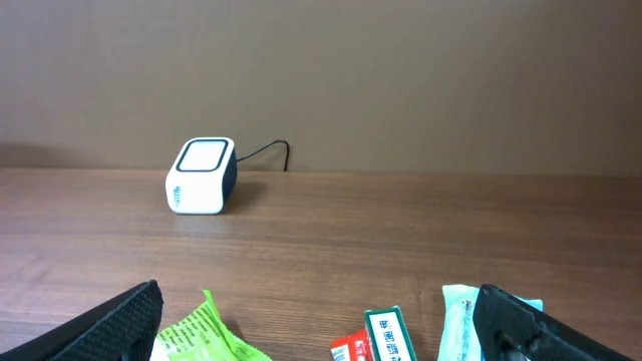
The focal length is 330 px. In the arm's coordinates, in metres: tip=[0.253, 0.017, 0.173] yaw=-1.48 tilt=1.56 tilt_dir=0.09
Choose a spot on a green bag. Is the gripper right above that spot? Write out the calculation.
Green bag: pixel (197, 340)
Going straight down, the gripper lands: below the picture
Gap right in the picture ~ -0.103 m
Gap up in the picture ~ 0.112 m
Picture right, in the arm's axes = (cos(yaw), sin(yaw)) = (cos(-1.48), sin(-1.48)) = (0.091, -0.996)
Picture up, in the arm's axes = (-sin(yaw), cos(yaw)) = (0.996, 0.091)
Move = gap right * picture right + gap up * picture up = -0.103 * (0.091, -0.996) + 0.112 * (0.996, 0.091) = (0.102, 0.113) m
Goal = tip + move = (0.253, 0.017) + (0.102, 0.113) = (0.355, 0.130) m
Length of the move = sqrt(0.102**2 + 0.113**2) = 0.152 m
Lined up (within 0.02 m)? 0.152 >= 0.02, so no
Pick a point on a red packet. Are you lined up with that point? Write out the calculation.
Red packet: pixel (357, 340)
Going straight down, the gripper lands: below the picture
Gap right in the picture ~ 0.029 m
Gap up in the picture ~ 0.124 m
Picture right, in the arm's axes = (cos(yaw), sin(yaw)) = (cos(-1.48), sin(-1.48)) = (0.091, -0.996)
Picture up, in the arm's axes = (-sin(yaw), cos(yaw)) = (0.996, 0.091)
Move = gap right * picture right + gap up * picture up = 0.029 * (0.091, -0.996) + 0.124 * (0.996, 0.091) = (0.126, -0.018) m
Goal = tip + move = (0.253, 0.017) + (0.126, -0.018) = (0.379, -0.001) m
Length of the move = sqrt(0.126**2 + (-0.018)**2) = 0.127 m
Lined up (within 0.02 m)? 0.127 >= 0.02, so no
